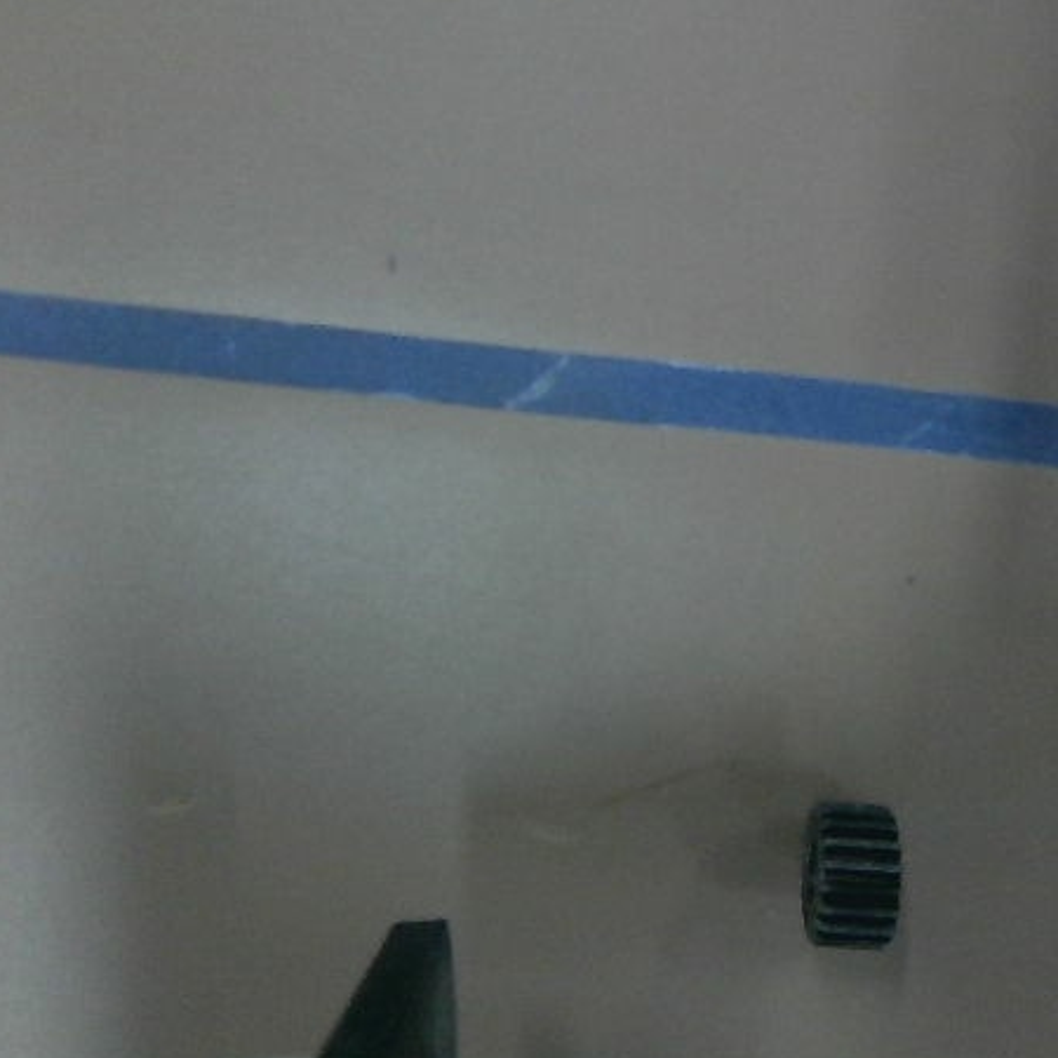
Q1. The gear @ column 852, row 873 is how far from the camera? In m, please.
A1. 0.168 metres.

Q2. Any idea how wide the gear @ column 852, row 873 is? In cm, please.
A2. 1.5 centimetres.

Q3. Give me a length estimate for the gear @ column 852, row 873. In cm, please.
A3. 2.2 centimetres.

